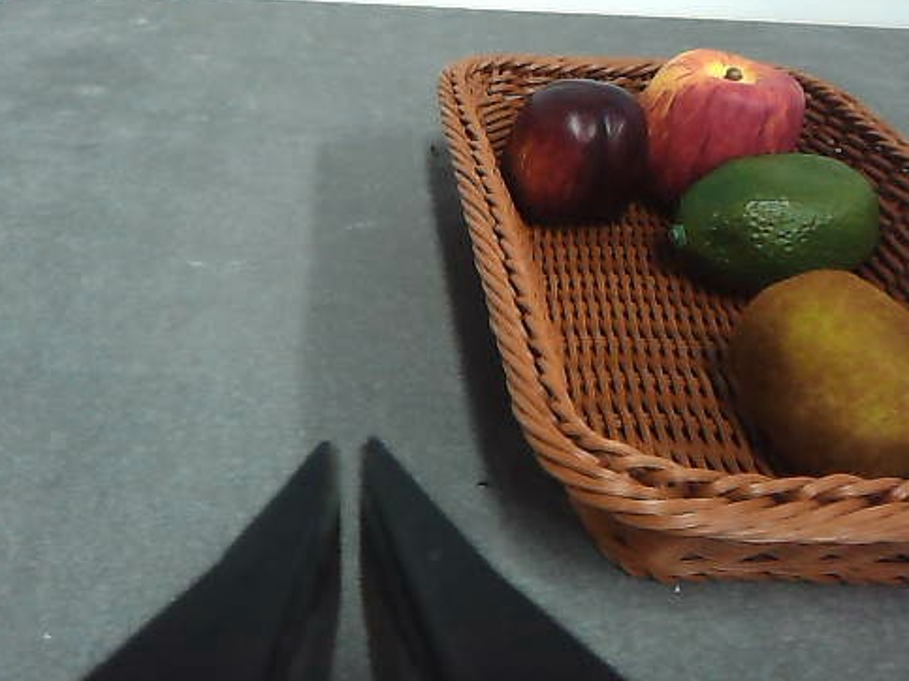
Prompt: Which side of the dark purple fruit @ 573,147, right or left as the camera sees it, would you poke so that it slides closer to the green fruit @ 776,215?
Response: Left

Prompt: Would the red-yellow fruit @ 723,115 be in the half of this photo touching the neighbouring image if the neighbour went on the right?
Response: Yes

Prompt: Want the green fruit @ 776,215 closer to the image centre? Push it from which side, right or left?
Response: Right

